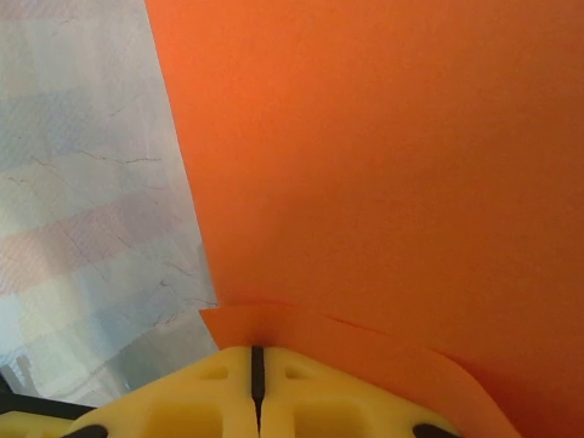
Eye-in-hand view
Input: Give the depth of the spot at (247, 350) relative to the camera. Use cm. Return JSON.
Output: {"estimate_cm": 8.8}
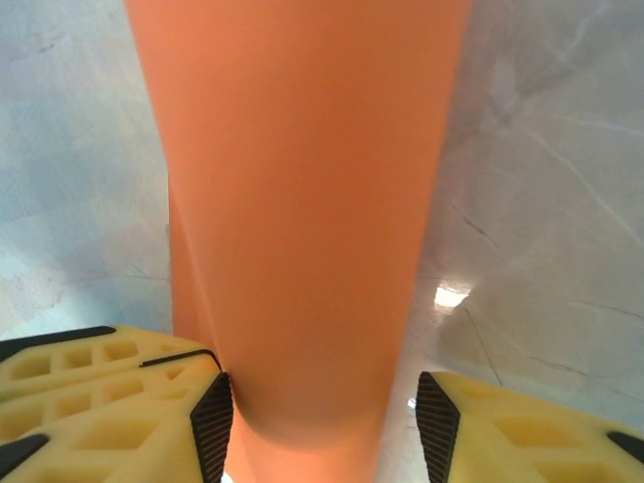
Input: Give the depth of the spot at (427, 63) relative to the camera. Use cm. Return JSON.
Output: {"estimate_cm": 6.9}
